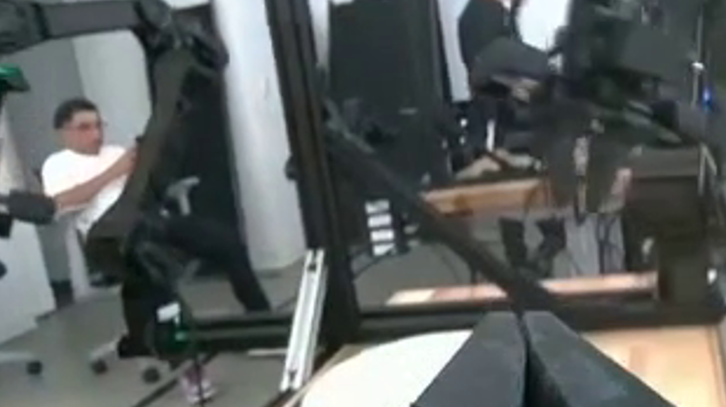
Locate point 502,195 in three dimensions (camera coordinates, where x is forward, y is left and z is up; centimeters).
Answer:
(203.2, -37.7, 2.2)

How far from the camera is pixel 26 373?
382.6cm

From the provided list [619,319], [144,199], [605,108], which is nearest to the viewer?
[605,108]

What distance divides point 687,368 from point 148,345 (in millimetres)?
616

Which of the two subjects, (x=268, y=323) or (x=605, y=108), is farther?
(x=268, y=323)

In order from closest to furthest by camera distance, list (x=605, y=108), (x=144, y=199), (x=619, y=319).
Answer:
(x=605, y=108) → (x=619, y=319) → (x=144, y=199)

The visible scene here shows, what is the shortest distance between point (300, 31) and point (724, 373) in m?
0.521

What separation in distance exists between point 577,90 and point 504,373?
19.40 inches

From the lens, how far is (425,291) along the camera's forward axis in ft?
3.143

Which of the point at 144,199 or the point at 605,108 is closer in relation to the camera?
the point at 605,108

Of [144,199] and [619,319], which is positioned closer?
[619,319]

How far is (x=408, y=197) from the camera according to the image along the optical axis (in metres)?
0.796

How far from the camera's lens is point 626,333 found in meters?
0.711

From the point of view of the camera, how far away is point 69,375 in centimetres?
374.7

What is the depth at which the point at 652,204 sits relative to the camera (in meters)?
0.683

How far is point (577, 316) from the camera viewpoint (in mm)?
743

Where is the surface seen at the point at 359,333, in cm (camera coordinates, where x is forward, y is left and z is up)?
(83.7, 0.1, -14.1)

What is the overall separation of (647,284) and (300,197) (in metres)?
0.388

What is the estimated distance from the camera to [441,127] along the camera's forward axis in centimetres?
265.6

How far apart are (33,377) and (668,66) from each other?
12.483ft

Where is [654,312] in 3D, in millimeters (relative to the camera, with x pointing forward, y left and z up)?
(711, -282, -105)

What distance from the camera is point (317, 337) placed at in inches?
32.53
